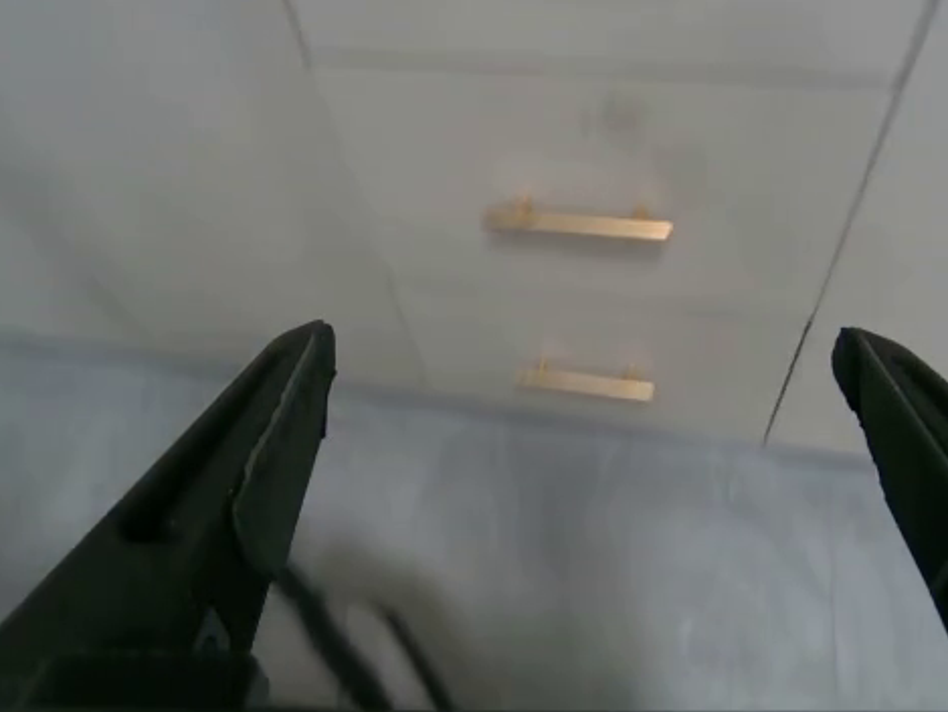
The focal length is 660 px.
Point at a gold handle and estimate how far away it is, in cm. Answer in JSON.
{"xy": [510, 219], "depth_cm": 55.2}
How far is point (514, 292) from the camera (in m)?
0.630
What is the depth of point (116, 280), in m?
0.751
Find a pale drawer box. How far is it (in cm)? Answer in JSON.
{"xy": [738, 158], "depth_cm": 46.7}
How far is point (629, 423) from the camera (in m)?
0.791
